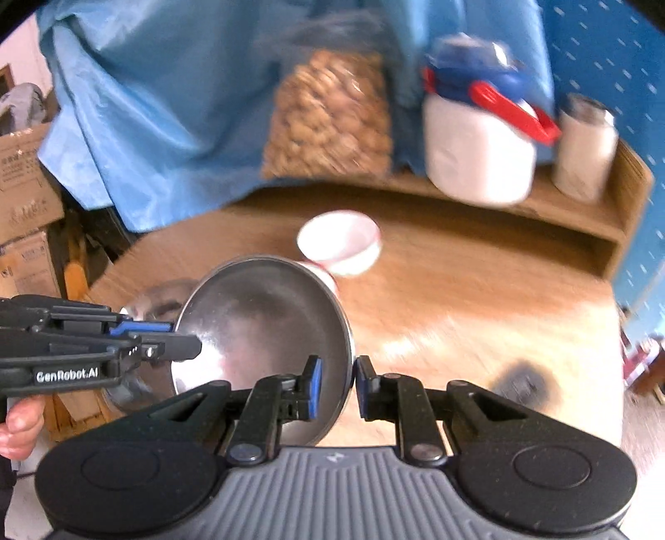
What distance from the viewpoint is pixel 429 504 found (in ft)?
0.136

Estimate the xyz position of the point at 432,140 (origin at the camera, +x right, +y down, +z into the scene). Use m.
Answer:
(0.090, -0.140, 0.257)

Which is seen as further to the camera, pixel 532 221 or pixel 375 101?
pixel 532 221

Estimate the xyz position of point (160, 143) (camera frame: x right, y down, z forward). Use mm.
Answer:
(-292, -241, 410)

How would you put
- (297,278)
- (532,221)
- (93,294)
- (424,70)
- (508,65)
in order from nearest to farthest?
1. (297,278)
2. (508,65)
3. (424,70)
4. (532,221)
5. (93,294)

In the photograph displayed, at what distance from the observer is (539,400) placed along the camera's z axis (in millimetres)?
193

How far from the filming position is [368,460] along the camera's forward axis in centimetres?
5.4

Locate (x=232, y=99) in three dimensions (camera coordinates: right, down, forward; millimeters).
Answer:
(-156, -284, 379)

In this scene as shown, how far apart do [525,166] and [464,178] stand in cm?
6.1

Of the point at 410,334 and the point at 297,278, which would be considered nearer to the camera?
the point at 297,278

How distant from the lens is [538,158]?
0.260 meters

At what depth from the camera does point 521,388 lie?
0.204 meters

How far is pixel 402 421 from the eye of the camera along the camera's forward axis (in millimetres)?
68

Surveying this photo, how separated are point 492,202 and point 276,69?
342mm

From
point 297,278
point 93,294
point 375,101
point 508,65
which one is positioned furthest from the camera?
point 93,294

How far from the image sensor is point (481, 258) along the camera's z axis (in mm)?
309

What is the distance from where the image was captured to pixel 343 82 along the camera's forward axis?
0.866ft

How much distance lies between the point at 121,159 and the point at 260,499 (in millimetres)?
548

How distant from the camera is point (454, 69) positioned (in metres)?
0.193

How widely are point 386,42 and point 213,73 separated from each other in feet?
0.784

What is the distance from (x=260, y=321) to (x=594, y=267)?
35.8 centimetres

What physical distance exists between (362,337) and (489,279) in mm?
143

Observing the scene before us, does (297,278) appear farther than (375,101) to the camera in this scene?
No
